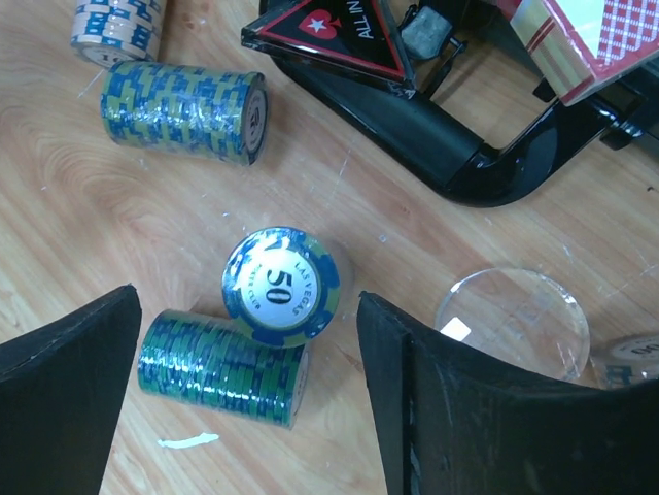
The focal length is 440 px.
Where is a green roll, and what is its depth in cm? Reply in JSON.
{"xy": [187, 110], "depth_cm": 18.2}
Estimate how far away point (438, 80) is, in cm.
17.8
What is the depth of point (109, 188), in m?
0.236
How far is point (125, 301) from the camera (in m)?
0.134
